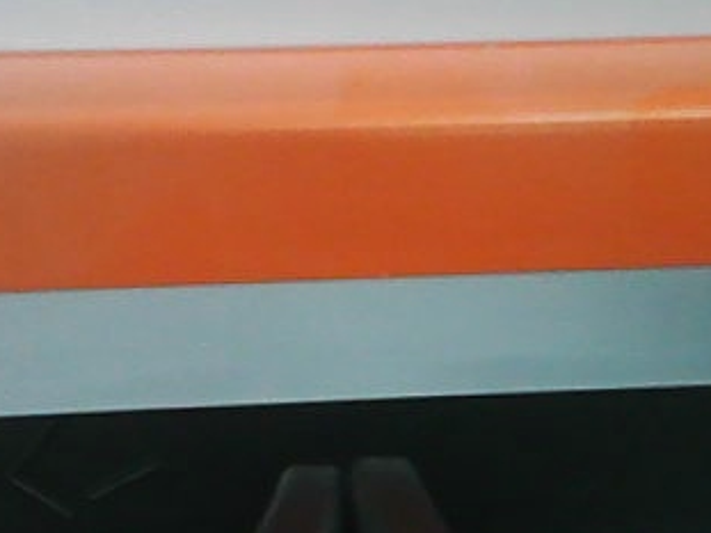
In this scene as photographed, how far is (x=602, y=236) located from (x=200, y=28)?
6.1 centimetres

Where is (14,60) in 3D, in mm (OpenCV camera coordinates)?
(-45, -27, 149)

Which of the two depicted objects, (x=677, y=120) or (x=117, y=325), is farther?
(x=117, y=325)

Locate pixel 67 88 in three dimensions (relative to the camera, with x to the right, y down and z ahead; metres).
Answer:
(-0.036, -0.022, 0.141)

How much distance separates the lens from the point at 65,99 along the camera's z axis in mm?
138

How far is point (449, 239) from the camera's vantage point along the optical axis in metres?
0.143

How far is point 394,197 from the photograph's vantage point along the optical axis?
14.0cm

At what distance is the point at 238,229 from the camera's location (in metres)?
0.142

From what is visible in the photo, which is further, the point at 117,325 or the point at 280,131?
the point at 117,325

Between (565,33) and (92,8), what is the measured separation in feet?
0.212

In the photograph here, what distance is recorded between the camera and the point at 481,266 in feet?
0.476

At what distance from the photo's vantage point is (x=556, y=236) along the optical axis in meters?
0.142

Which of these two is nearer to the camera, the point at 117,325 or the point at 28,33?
the point at 28,33

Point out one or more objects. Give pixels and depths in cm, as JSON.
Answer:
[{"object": "long orange bar", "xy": [371, 168], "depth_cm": 13.8}]

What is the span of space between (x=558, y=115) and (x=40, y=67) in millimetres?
67

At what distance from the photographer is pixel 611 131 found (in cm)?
13.5

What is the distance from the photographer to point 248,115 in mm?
136
